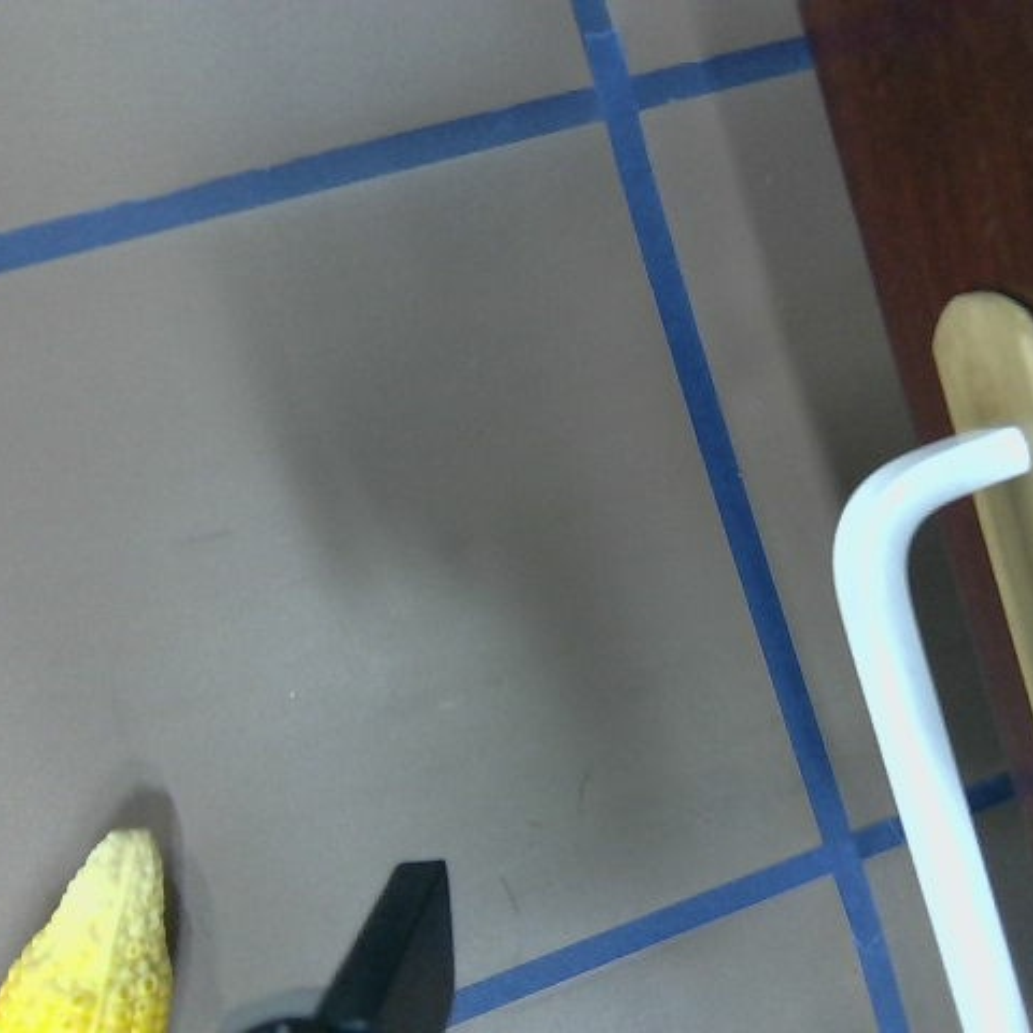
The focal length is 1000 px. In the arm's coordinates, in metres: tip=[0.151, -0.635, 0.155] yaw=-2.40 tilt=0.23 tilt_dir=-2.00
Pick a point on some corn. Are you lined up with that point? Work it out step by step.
Corn: pixel (91, 973)
Going straight down, the gripper lands at: (615, 706)
Error right in the image ≈ -0.134 m
Error up in the image ≈ -0.051 m
Image right, in the arm's axes = (cos(yaw), sin(yaw)) = (cos(-2.40), sin(-2.40)) = (-0.737, -0.675)
Image up, in the arm's axes = (-sin(yaw), cos(yaw)) = (0.675, -0.737)
Move = error right · image right + error up · image up = -0.134 · (-0.737, -0.675) + (-0.051) · (0.675, -0.737) = (0.064, 0.128) m
Target = tip + move = (0.151, -0.635) + (0.064, 0.128) = (0.215, -0.507) m
Distance to move = √(0.064² + 0.128²) = 0.143 m
Lined up (within 0.02 m)? 0.143 ≥ 0.02, so no
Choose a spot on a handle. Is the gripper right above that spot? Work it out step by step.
Handle: pixel (881, 521)
Going straight down, the gripper lands at: (615, 706)
Error right in the image ≈ 0.017 m
Error up in the image ≈ 0.057 m
Image right, in the arm's axes = (cos(yaw), sin(yaw)) = (cos(-2.40), sin(-2.40)) = (-0.737, -0.675)
Image up, in the arm's axes = (-sin(yaw), cos(yaw)) = (0.675, -0.737)
Move = error right · image right + error up · image up = 0.017 · (-0.737, -0.675) + 0.057 · (0.675, -0.737) = (0.026, -0.053) m
Target = tip + move = (0.151, -0.635) + (0.026, -0.053) = (0.177, -0.688) m
Distance to move = √(0.026² + (-0.053)²) = 0.059 m
Lined up (within 0.02 m)? 0.059 ≥ 0.02, so no
